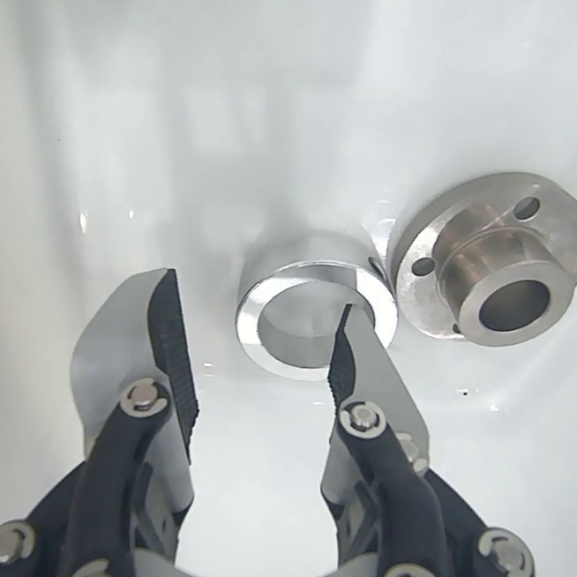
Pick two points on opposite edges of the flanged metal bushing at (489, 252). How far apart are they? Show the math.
Physical size ≈ 4.7 cm
Edges: (465, 183), (522, 341)
Apparent size = √((522 - 465)² + (341 - 183)²) = 168 px
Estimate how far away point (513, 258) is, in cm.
10.3
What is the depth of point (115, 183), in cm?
11.8
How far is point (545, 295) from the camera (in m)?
0.109
